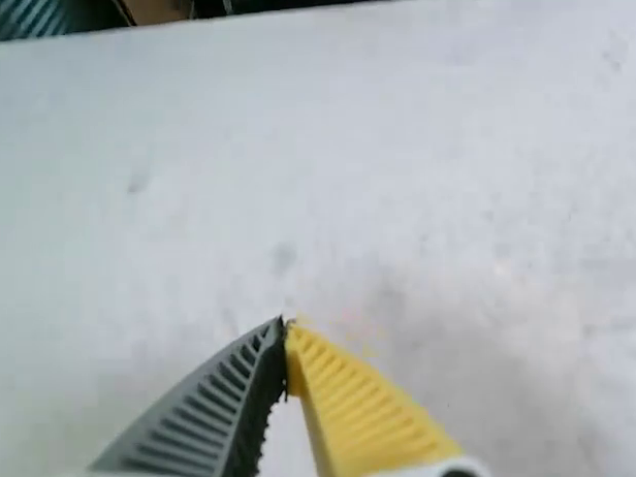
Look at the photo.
Prompt: If I'm looking through this camera, how far away is the point at (92, 419)?
A: 22 cm
B: 12 cm
Response: A

Prompt: Quick sanity check: the point at (412, 299) more than 50 cm out from the camera?
A: No
B: Yes
Response: A

Prompt: The point at (386, 331) nearer to the lens than the point at (557, 440)?
A: No
B: Yes
Response: A

Prompt: How long would a straight line from the point at (557, 440) to the point at (421, 69) be?
A: 12 cm
B: 39 cm
C: 18 cm
D: 26 cm
Response: D

Prompt: Can you tell how far the point at (421, 69) is from the camera?
A: 121 cm
B: 35 cm
C: 65 cm
Response: B

Prompt: How far off is the point at (23, 107) from whoever took this picture?
A: 59 cm
B: 24 cm
C: 15 cm
D: 37 cm
Response: D

Prompt: Please compute the straight-line distance between the point at (364, 377) and the point at (386, 331).
A: 51 cm
B: 7 cm
C: 27 cm
D: 14 cm
Response: D

Prompt: Depth of the point at (364, 377) from the viewer?
A: 45 cm
B: 21 cm
C: 9 cm
D: 4 cm
Response: C

